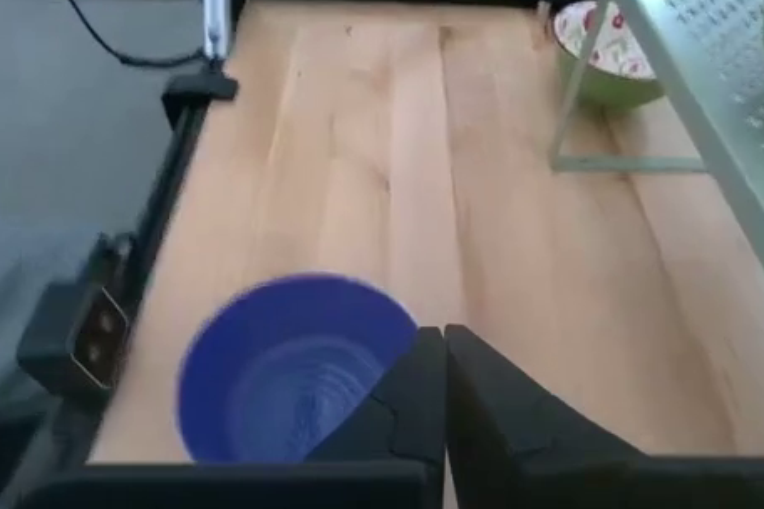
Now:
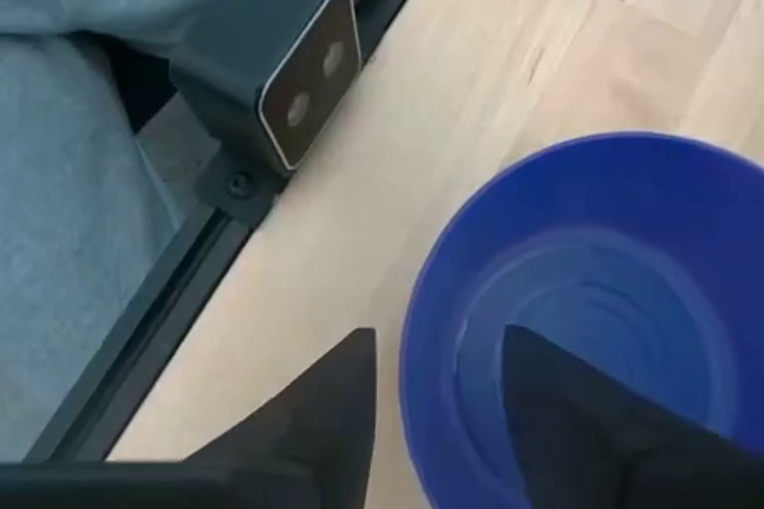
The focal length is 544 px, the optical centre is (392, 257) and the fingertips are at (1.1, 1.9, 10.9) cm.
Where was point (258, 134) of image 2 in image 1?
[77, 372]
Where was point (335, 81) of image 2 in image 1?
[114, 334]
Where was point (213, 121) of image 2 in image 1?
[50, 380]
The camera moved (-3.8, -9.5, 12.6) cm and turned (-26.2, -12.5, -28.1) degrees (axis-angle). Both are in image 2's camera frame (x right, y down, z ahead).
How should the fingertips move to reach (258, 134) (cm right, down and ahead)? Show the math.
Same point in image 1: (77, 372)
Lens distortion: small
With the camera's turn undone = (77, 372) rotated by (26.2, 12.5, 28.1) degrees = (246, -3)
Disparity in y = -3 - 134 = -137 px
Pixels from centre = -3 - 257 = -260 px
Depth = (focal length * move down - pixels from centre * move ahead) / disparity = (544 * (-9.5) - (-260) * 12.6) / (-137) = (-5168 - (-3276)) / (-137) = -1892 / (-137) = 13.8 cm
Right of the camera = (x - centre x) * depth / focal length = (258 - 392) * 13.8 / 544 = -3.4 cm
Down from the camera = (y - centre y) * depth / focal length = (134 - 257) * 13.8 / 544 = -3.1 cm
Offset = (right, down, depth) - fingertips = (-3.4, -3.1, 13.8) - (1.1, 1.9, 10.9) = (-4.5, -5.0, 2.9) cm
Between the fingers? no
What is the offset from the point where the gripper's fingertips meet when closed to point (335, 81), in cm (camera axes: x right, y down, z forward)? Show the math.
Same point in image 1: (114, 334)
Lens distortion: small
With the camera's turn undone = (114, 334) rotated by (26.2, 12.5, 28.1) degrees = (288, -24)
Disparity in y = -24 - 81 = -105 px
Pixels from centre = -24 - 257 = -281 px
Depth = (focal length * move down - pixels from centre * move ahead) / disparity = (544 * (-9.5) - (-281) * 12.6) / (-105) = (-5168 - (-3540.6)) / (-105) = -1627.4 / (-105) = 15.5 cm
Right of the camera = (x - centre x) * depth / focal length = (335 - 392) * 15.5 / 544 = -1.6 cm
Down from the camera = (y - centre y) * depth / focal length = (81 - 257) * 15.5 / 544 = -5.0 cm
Offset = (right, down, depth) - fingertips = (-1.6, -5.0, 15.5) - (1.1, 1.9, 10.9) = (-2.7, -6.9, 4.6) cm
Between the fingers? no
